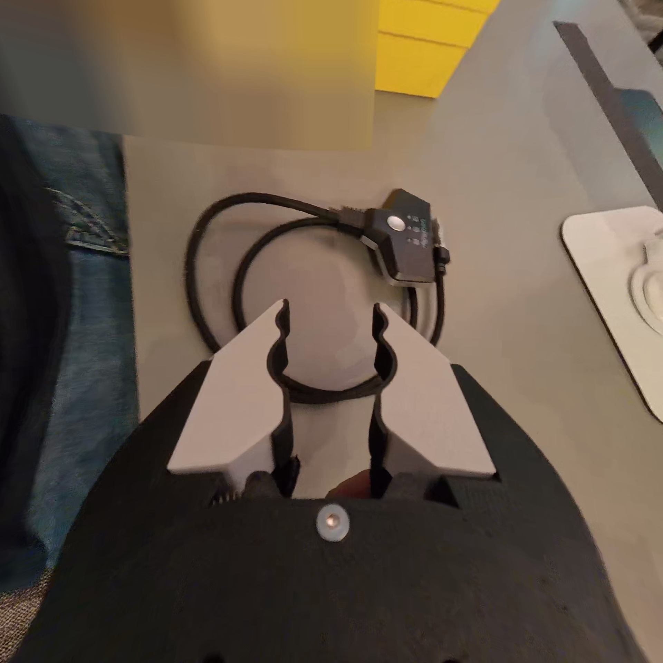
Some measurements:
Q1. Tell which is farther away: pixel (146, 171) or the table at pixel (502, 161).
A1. It would be the table at pixel (502, 161).

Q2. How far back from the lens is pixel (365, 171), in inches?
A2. 10.7 in, roughly.

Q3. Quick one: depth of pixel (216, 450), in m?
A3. Its depth is about 0.065 m.

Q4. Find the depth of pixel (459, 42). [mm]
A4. 264 mm, roughly.

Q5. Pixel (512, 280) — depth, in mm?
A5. The camera is 269 mm from pixel (512, 280).

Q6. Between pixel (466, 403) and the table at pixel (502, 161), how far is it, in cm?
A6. Estimated: 35.1 cm.

